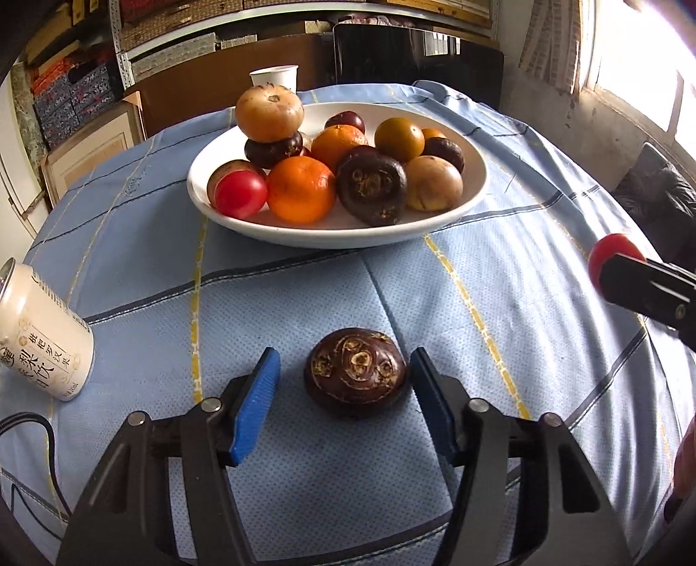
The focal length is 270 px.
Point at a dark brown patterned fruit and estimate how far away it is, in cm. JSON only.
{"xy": [356, 368], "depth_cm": 10.2}
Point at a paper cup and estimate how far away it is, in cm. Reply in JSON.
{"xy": [283, 75], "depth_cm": 28.5}
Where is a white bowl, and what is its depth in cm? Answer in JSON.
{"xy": [221, 152], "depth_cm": 21.3}
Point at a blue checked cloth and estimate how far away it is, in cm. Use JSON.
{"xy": [494, 291], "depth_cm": 15.2}
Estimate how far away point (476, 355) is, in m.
0.127
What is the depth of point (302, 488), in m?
0.091
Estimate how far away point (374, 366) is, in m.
0.103
